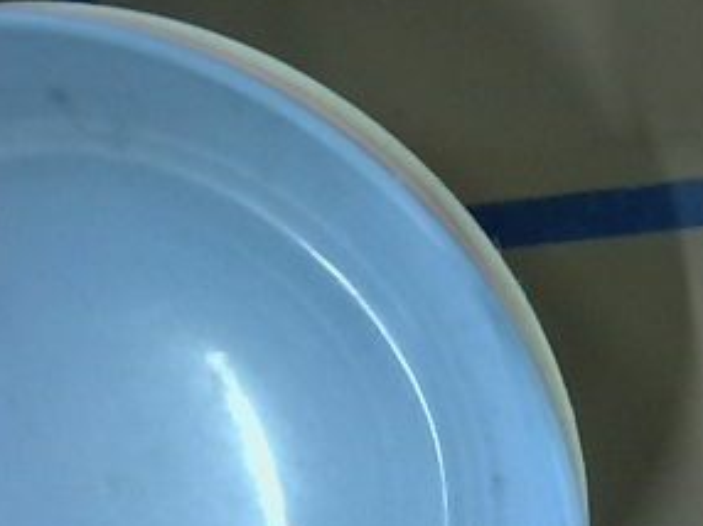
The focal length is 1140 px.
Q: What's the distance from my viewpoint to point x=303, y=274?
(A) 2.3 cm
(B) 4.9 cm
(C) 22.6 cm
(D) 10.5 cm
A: C
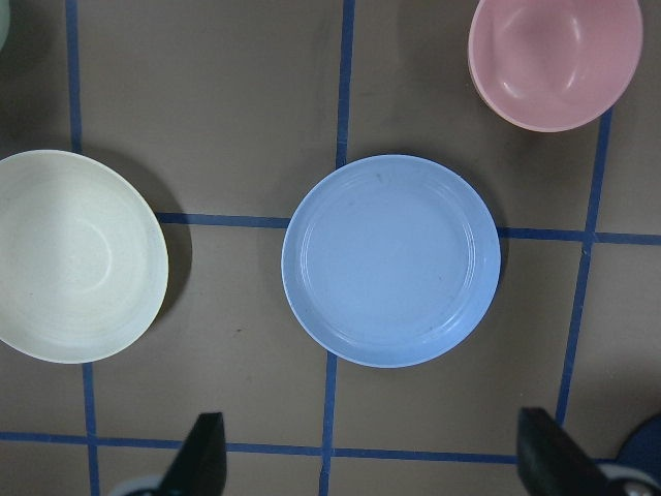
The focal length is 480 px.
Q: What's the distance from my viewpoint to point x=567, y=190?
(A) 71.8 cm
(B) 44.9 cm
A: B
